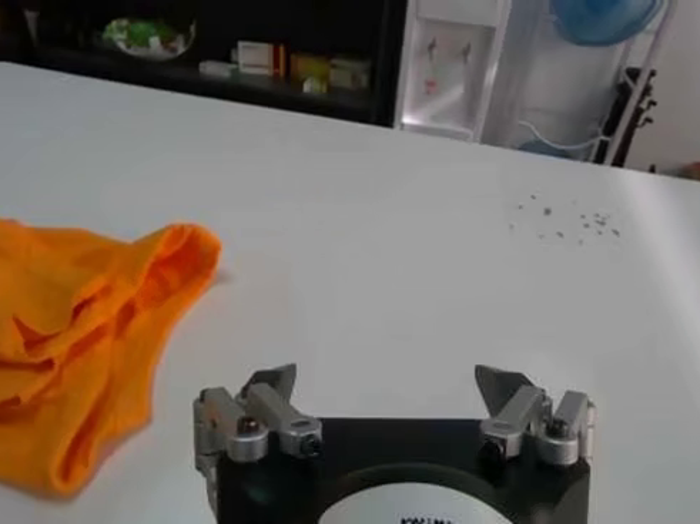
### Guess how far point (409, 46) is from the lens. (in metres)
approx. 1.437 metres

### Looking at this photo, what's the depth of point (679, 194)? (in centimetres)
approx. 54.8 centimetres

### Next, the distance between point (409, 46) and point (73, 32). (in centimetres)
approx. 141.6 centimetres

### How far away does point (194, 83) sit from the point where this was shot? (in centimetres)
approx. 176.9 centimetres

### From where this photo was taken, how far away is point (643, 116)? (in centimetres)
approx. 159.8 centimetres

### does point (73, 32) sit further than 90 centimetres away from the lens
yes

